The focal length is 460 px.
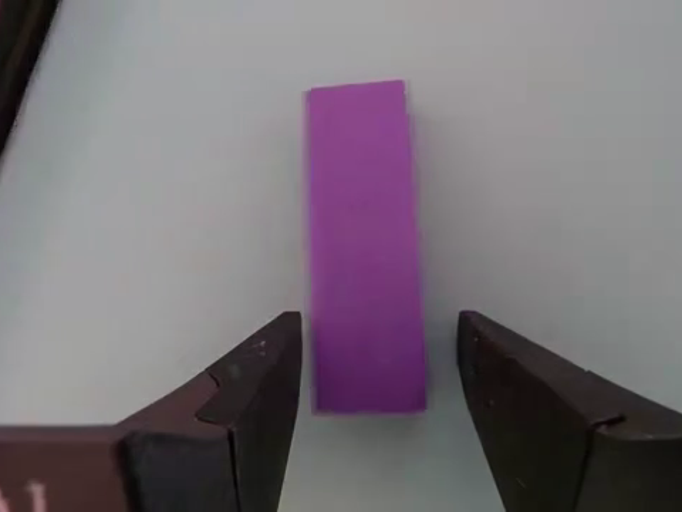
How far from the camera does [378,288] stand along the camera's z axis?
0.319 ft

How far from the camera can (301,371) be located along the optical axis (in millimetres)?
110

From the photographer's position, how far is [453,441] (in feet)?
0.332

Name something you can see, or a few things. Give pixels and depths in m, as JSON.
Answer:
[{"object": "purple bar", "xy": [367, 245], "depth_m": 0.099}]

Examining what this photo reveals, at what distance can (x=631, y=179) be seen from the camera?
0.105 meters

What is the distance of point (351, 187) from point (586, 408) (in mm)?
61

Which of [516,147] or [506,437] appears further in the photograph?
[516,147]

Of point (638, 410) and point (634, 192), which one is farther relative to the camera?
point (634, 192)

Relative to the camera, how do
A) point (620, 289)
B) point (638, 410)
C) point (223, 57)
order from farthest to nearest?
1. point (223, 57)
2. point (620, 289)
3. point (638, 410)

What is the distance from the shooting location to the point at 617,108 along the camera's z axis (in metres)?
0.108

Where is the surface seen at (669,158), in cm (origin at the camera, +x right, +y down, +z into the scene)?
(7.5, -2.2, 10.4)

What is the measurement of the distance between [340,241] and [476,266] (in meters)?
0.033

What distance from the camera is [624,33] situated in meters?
0.110

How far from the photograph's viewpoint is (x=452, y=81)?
0.114 m

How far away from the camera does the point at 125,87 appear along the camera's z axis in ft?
0.417

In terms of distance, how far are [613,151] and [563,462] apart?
2.95 inches

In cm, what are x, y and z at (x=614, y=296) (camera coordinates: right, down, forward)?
(6.0, 0.9, 10.1)

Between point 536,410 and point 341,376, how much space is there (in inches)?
1.52
